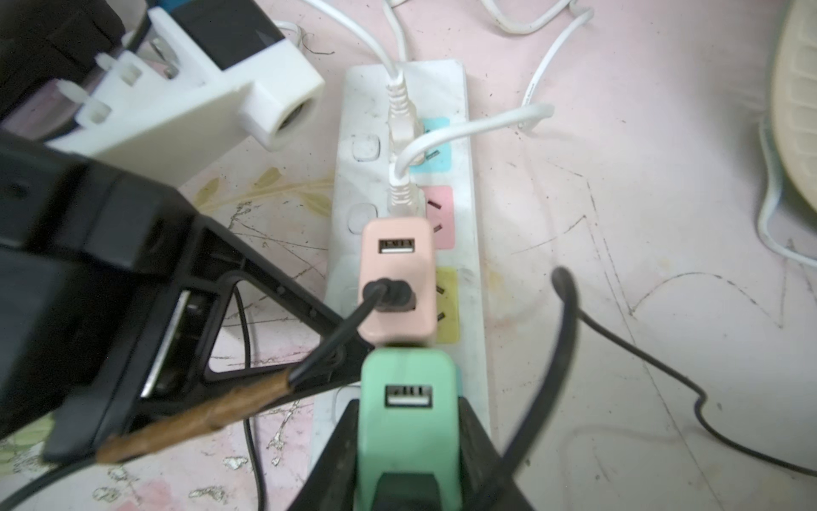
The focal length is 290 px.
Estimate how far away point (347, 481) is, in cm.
6.8
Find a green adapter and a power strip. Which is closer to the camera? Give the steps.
Green adapter: at (409, 416), depth ≈ 7.6 cm
Power strip: at (435, 78), depth ≈ 17.7 cm
Depths: 7.6 < 17.7
Closer to the camera: green adapter
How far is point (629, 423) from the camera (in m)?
0.14
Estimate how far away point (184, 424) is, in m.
0.06
